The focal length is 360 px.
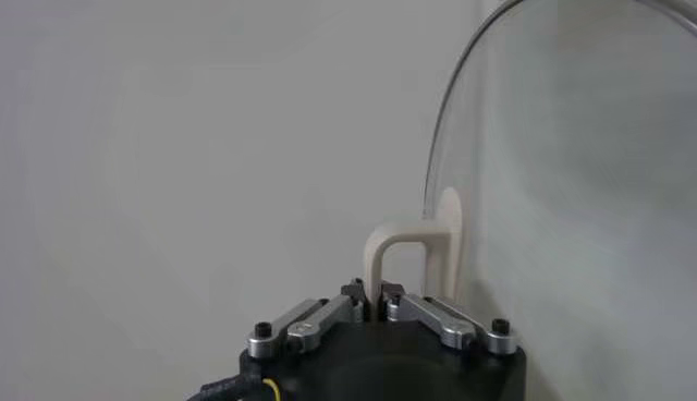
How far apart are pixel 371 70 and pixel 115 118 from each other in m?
0.364

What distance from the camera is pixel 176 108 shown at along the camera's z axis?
49.5cm

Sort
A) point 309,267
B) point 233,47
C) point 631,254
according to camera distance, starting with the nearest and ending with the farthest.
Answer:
point 631,254 < point 233,47 < point 309,267

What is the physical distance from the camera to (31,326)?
23.12 inches

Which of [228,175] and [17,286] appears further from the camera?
[17,286]

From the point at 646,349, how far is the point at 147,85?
0.594 m

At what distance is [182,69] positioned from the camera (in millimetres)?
481

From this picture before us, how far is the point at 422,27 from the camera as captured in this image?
0.475 meters

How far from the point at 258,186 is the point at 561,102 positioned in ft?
1.289

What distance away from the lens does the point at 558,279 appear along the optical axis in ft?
1.069

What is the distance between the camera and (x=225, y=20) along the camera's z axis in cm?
46.6

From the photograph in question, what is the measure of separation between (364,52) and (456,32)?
12.7 cm

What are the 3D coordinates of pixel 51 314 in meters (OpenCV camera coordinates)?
(-0.493, 0.181, 0.582)

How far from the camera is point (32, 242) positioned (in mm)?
549

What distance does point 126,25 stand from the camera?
0.465m

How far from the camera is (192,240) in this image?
21.56 inches

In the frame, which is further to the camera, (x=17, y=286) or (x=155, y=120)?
(x=17, y=286)

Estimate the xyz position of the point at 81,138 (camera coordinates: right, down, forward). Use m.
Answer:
(-0.387, -0.093, 0.506)

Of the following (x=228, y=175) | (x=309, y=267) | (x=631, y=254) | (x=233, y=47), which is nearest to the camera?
(x=631, y=254)

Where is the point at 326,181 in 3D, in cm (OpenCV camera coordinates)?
(-3.8, -3.3, 52.9)

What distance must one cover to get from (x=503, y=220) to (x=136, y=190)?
51.4 cm

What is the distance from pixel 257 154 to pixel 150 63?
183mm

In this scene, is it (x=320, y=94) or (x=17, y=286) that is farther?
(x=17, y=286)
